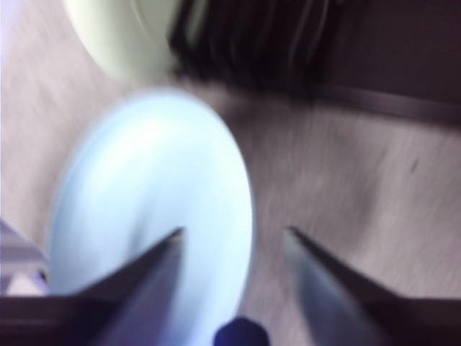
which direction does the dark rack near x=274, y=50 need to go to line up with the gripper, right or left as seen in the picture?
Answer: left
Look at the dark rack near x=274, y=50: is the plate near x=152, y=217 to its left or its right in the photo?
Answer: left
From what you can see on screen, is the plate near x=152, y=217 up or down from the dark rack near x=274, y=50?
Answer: down
